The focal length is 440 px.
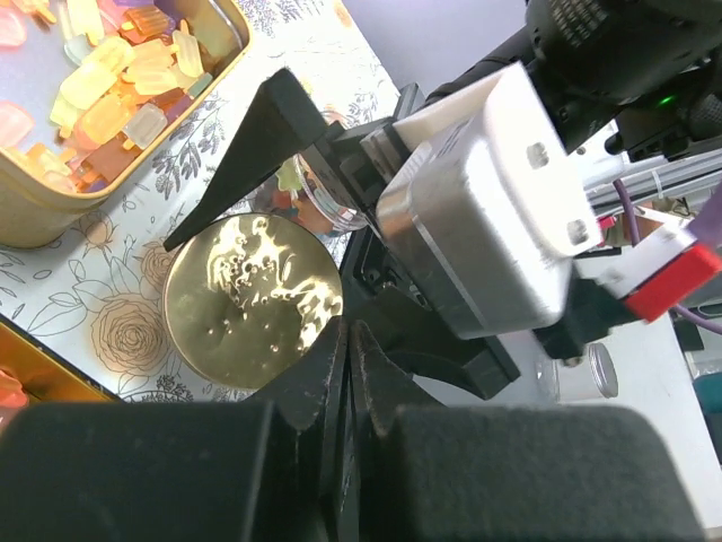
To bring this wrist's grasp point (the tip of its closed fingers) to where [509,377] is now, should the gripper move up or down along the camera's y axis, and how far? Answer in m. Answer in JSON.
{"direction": "down", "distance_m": 0.020}

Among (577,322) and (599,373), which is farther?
(599,373)

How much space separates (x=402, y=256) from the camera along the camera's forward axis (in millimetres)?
99

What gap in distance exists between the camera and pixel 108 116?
0.220 meters

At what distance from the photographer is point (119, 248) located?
222mm

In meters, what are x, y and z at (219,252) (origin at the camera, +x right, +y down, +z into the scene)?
(-0.058, -0.010, 0.192)

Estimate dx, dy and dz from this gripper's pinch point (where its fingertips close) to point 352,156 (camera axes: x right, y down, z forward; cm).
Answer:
(0.2, -6.5, 2.6)

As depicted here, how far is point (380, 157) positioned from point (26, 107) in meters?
0.169

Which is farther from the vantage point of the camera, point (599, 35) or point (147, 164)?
point (147, 164)

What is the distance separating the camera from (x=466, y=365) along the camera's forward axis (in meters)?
0.162

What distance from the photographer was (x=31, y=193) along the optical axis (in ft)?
0.498

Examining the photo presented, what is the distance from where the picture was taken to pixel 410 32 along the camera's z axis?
0.587 metres

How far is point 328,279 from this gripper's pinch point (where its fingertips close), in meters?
0.065

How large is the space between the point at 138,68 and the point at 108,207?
8.2cm

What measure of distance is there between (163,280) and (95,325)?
0.043 m

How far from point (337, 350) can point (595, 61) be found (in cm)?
11.9

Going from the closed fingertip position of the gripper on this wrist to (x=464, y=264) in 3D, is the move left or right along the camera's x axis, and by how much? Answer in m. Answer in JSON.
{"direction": "right", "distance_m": 0.024}

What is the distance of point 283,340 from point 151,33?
0.200 meters

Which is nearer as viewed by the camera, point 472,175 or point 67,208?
point 472,175

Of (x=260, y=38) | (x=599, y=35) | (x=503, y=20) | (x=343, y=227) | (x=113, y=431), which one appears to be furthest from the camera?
(x=503, y=20)

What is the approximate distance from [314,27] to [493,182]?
0.449 meters

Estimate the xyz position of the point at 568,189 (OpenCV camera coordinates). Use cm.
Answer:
(4.6, -1.8, 9.3)

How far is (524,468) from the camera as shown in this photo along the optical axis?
1.21 inches

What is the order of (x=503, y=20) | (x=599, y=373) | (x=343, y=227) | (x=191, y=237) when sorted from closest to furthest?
(x=191, y=237) → (x=343, y=227) → (x=503, y=20) → (x=599, y=373)

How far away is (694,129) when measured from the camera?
0.591ft

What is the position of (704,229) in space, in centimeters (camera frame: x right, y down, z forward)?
(7.2, -0.9, 8.9)

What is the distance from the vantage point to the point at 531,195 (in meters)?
0.084
